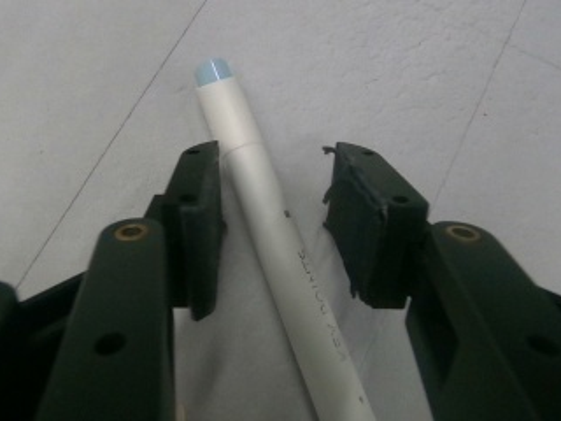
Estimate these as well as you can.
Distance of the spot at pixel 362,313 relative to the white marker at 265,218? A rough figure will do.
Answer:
38 mm
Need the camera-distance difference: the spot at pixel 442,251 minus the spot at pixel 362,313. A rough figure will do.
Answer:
-37 mm
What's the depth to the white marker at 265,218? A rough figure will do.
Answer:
101 mm
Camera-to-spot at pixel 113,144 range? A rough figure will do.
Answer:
109 mm
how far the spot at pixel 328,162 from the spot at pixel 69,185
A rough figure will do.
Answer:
76 mm
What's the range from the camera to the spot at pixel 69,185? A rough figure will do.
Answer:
106 mm
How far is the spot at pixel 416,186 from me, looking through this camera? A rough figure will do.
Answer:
116 mm
